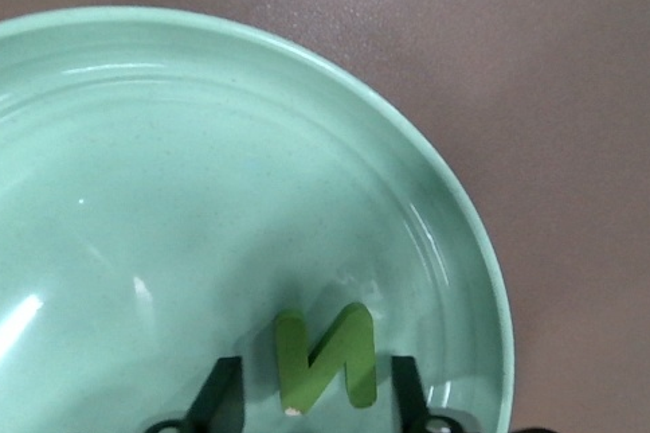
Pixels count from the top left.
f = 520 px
how much do i slide the jaws over and up or down so they're lined up on the round mint-green plate at (160,205)
Round it.
Answer: 4 cm to the left, 6 cm up
